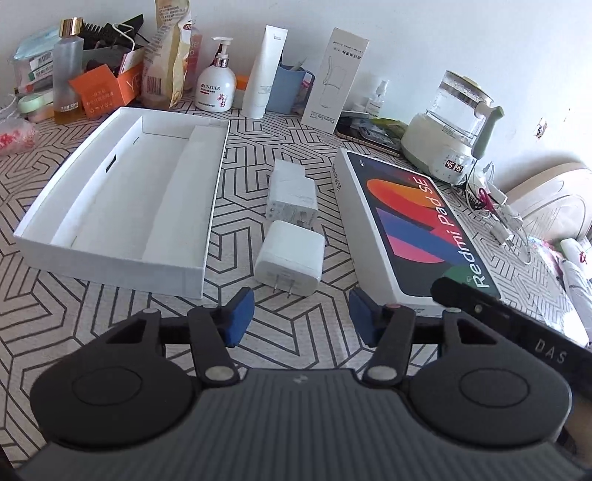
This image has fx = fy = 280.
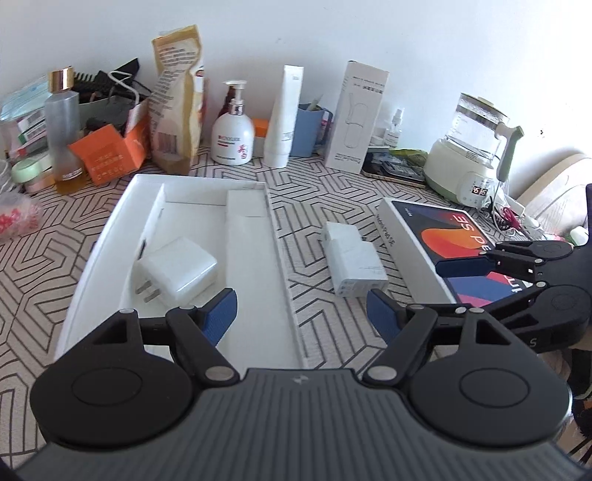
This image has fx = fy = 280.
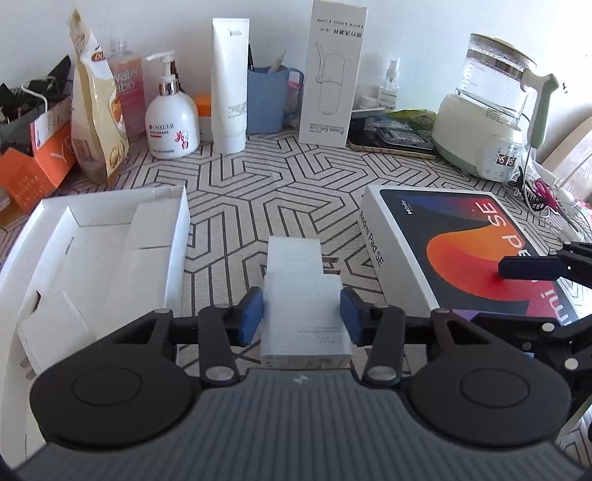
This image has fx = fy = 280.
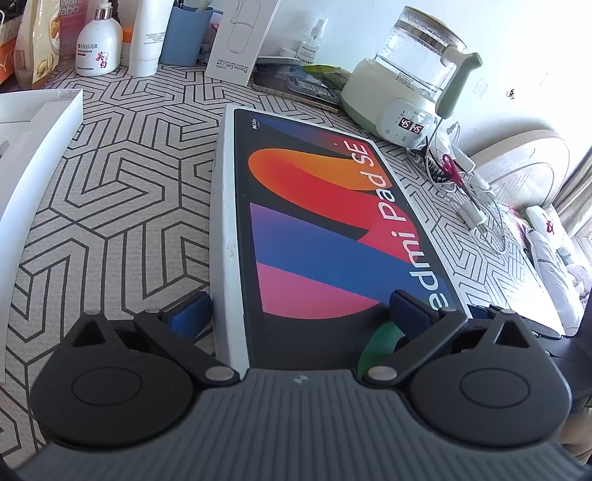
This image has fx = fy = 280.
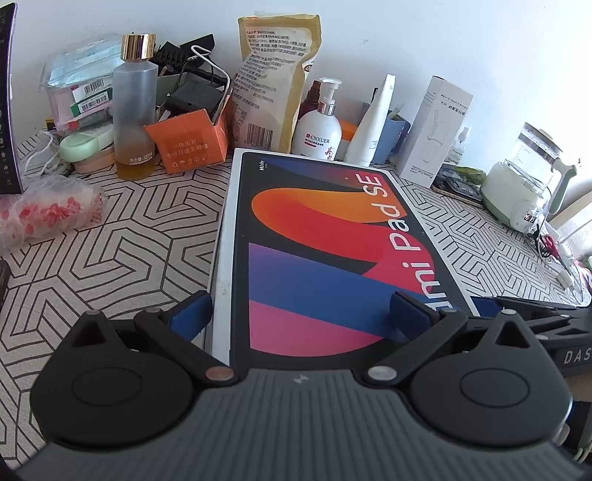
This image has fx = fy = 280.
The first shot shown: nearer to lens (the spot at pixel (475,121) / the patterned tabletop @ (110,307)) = the patterned tabletop @ (110,307)
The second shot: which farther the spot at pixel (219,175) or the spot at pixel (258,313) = the spot at pixel (219,175)
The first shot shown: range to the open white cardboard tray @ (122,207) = 233 mm
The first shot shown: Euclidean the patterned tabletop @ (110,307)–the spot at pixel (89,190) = 124 mm
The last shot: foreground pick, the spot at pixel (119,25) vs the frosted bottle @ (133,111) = the frosted bottle @ (133,111)
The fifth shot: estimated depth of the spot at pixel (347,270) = 163 mm
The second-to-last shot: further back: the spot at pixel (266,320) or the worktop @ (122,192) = the worktop @ (122,192)
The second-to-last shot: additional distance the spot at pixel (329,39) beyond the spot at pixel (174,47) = 120 mm
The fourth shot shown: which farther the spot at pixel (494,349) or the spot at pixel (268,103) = the spot at pixel (268,103)
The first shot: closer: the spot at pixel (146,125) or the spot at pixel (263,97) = the spot at pixel (146,125)
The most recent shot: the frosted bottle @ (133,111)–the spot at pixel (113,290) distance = 198 mm
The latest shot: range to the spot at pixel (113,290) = 189 mm
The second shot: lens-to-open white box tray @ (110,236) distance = 215 mm
